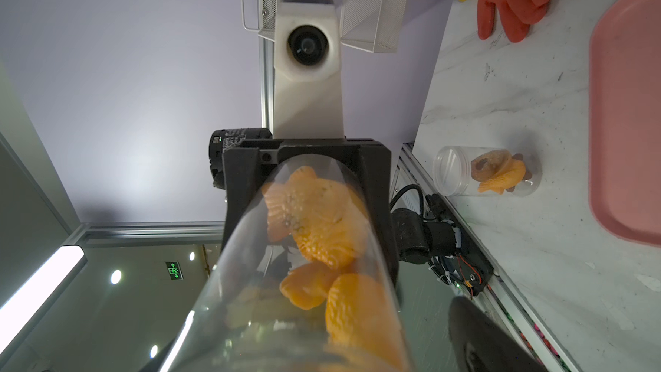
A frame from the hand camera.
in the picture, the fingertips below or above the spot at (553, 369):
above
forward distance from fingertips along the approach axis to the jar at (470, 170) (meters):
0.23
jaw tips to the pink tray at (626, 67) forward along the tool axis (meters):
0.20
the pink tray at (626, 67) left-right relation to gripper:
right
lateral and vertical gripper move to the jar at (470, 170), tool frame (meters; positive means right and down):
0.18, 0.06
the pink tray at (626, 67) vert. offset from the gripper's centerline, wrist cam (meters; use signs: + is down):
-0.06
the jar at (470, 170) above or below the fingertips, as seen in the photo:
above
